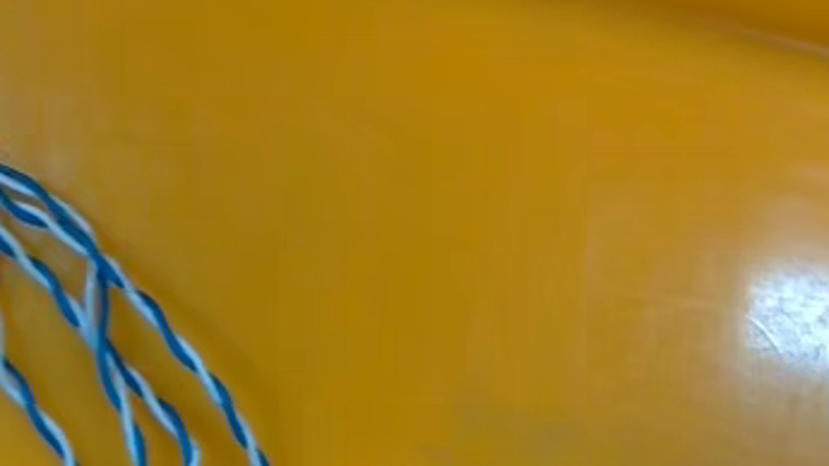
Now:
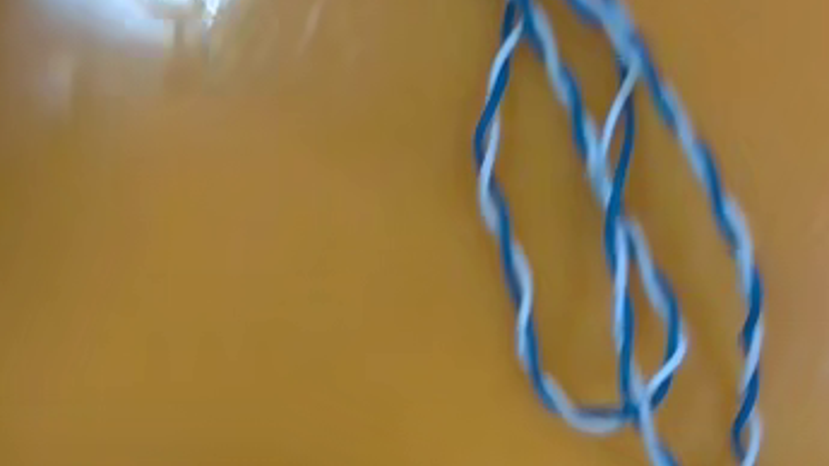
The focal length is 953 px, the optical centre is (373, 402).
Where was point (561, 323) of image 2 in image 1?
[100, 462]
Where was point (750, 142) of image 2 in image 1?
[203, 283]
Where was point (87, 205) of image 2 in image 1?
out of view
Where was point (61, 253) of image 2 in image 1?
out of view
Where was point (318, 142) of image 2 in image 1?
out of view
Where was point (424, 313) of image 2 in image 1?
out of view
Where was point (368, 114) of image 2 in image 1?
out of view
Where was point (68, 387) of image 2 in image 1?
out of view
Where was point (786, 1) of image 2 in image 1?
[194, 170]
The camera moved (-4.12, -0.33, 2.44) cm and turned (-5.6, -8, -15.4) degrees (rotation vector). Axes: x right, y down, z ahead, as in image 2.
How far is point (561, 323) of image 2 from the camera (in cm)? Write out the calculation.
Match in image 1: (100, 462)
Lens distortion: small
Without the rotation = (100, 462) rotated by (5.6, 8, 15.4) degrees = (244, 314)
Parallax in x = 244 - 561 = -317 px
Pixels from centre = 244 - 373 = -129 px
Depth = (focal length · move right - pixels from centre · move ahead) / parallax = (953 · (-4.12) - (-129) · 2.44) / (-317) = (-3926.36 - (-314.76)) / (-317) = -3611.6 / (-317) = 11.4 cm
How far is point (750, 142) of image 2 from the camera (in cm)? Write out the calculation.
Match in image 1: (203, 283)
Lens distortion: small
Without the rotation = (203, 283) rotated by (5.6, 8, 15.4) degrees = (385, 166)
Parallax in x = 385 - 750 = -365 px
Pixels from centre = 385 - 373 = 12 px
Depth = (focal length · move right - pixels from centre · move ahead) / parallax = (953 · (-4.12) - 12 · 2.44) / (-365) = (-3926.36 - 29.28) / (-365) = -3955.64 / (-365) = 10.8 cm
